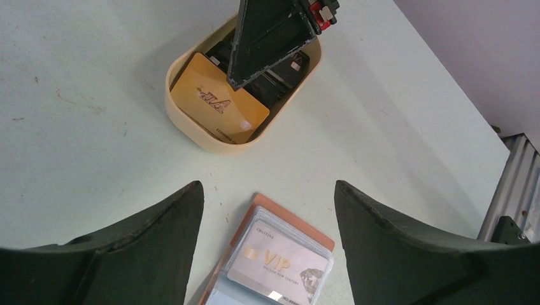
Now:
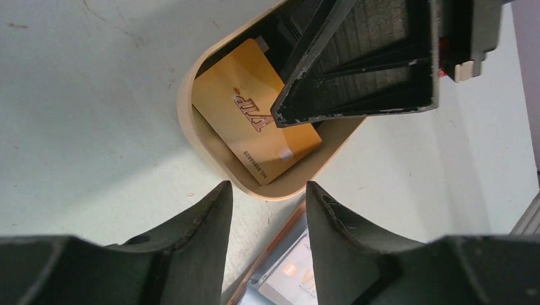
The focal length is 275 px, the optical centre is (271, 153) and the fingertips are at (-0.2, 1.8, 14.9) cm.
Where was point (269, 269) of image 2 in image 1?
[232, 255]
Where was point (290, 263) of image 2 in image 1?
[249, 247]
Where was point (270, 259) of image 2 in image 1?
[232, 248]
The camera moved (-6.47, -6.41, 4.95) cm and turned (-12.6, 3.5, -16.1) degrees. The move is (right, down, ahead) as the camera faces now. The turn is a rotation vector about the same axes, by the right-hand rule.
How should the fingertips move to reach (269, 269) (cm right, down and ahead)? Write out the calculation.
Match in image 1: (232, 255)
Lens distortion: small
With the camera's turn undone = (232, 255) rotated by (12.6, -3.5, 16.1) degrees = (200, 176)
Disparity in y = 176 - 269 = -93 px
Pixels from centre = 176 - 153 = 23 px
Depth = (focal length * move down - pixels from centre * move ahead) / disparity = (275 * (-6.41) - 23 * 4.95) / (-93) = (-1762.75 - 113.85) / (-93) = -1876.6 / (-93) = 20.2 cm
Right of the camera = (x - centre x) * depth / focal length = (269 - 271) * 20.2 / 275 = -0.1 cm
Down from the camera = (y - centre y) * depth / focal length = (269 - 153) * 20.2 / 275 = 8.5 cm
From the fingertips = (right, down, depth) - fingertips = (-0.1, 8.5, 20.2) - (-0.2, 1.8, 14.9) = (0.1, 6.7, 5.3) cm
Between the fingers? no
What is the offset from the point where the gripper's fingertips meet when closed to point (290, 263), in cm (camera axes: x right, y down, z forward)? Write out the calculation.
Match in image 1: (249, 247)
Lens distortion: small
With the camera's turn undone = (249, 247) rotated by (12.6, -3.5, 16.1) degrees = (217, 173)
Disparity in y = 173 - 263 = -90 px
Pixels from centre = 173 - 153 = 20 px
Depth = (focal length * move down - pixels from centre * move ahead) / disparity = (275 * (-6.41) - 20 * 4.95) / (-90) = (-1762.75 - 99) / (-90) = -1861.75 / (-90) = 20.7 cm
Right of the camera = (x - centre x) * depth / focal length = (290 - 271) * 20.7 / 275 = 1.4 cm
Down from the camera = (y - centre y) * depth / focal length = (263 - 153) * 20.7 / 275 = 8.3 cm
From the fingertips = (right, down, depth) - fingertips = (1.4, 8.3, 20.7) - (-0.2, 1.8, 14.9) = (1.6, 6.5, 5.8) cm
Between the fingers? no
